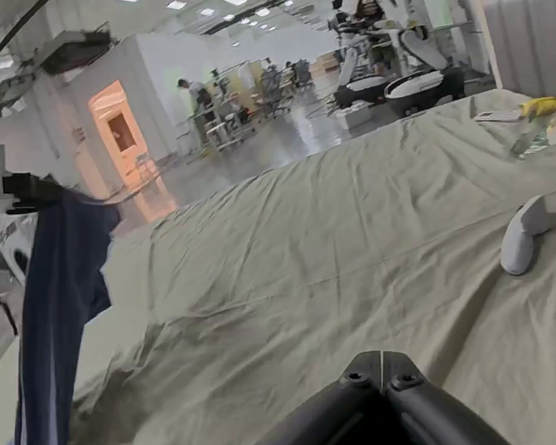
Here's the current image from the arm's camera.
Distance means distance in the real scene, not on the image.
Now find how far the point at [505, 262] is from the point at [451, 134]. 55.7 centimetres.
Now find how far the point at [278, 390] is from the point at [154, 205]. 468.4 centimetres.
Now find how far the point at [192, 1] is from the point at [217, 269]. 801.3 centimetres.
Estimate the distance between the camera and the point at [451, 134]. 80.1 centimetres.
does the point at [217, 269] sit further than 31 centimetres away from the lens
Reply YES or NO. YES.
I'd like the distance from the camera to the point at [154, 205]. 471.2 centimetres.
Find the distance between the point at [192, 1] and the camera. 670.0 centimetres.
What's the distance from my viewpoint to the point at [505, 262]? 35.7 centimetres.
